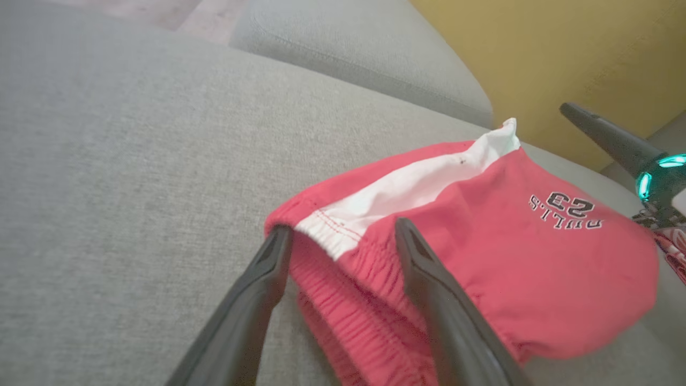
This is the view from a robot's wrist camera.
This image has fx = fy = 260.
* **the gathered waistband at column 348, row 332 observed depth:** 9.2 cm
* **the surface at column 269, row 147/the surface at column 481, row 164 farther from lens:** the surface at column 481, row 164
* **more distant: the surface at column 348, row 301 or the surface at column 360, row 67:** the surface at column 360, row 67
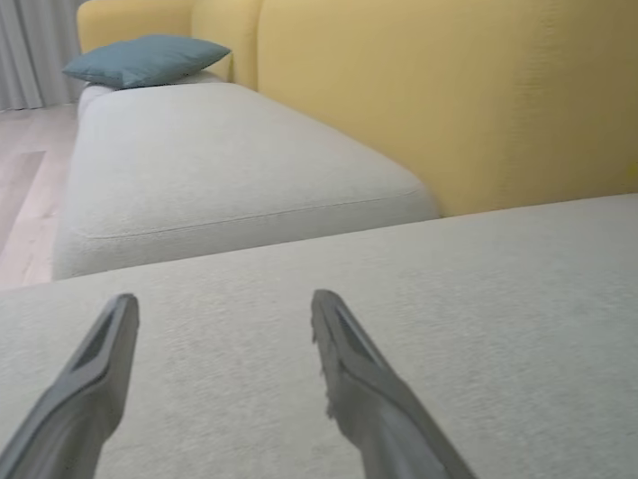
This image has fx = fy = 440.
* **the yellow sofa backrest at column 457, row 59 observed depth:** 69.5 cm
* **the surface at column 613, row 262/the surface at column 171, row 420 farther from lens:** the surface at column 613, row 262
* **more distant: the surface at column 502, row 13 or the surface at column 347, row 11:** the surface at column 347, row 11
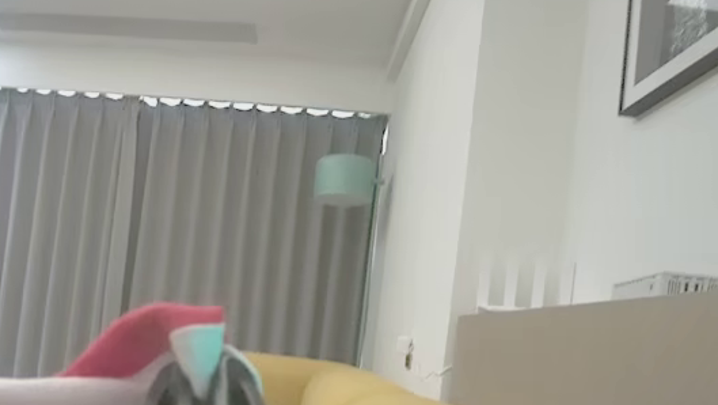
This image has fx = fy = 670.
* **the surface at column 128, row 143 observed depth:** 393.7 cm
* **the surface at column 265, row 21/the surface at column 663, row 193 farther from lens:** the surface at column 265, row 21
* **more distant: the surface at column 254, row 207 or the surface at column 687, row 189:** the surface at column 254, row 207
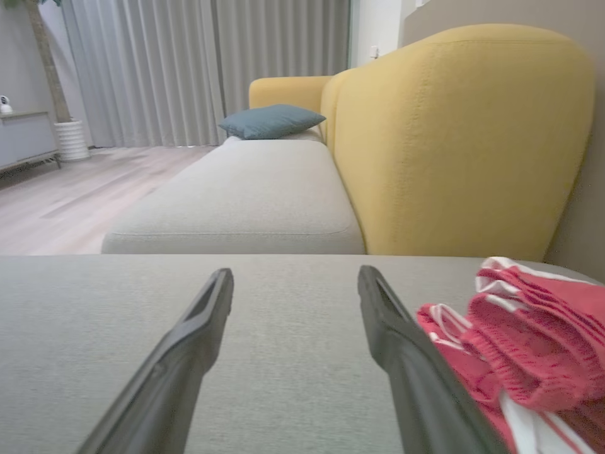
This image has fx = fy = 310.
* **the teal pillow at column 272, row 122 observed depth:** 167.2 cm
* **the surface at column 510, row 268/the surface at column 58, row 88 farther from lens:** the surface at column 58, row 88
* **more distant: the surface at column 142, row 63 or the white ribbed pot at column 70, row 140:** the surface at column 142, row 63
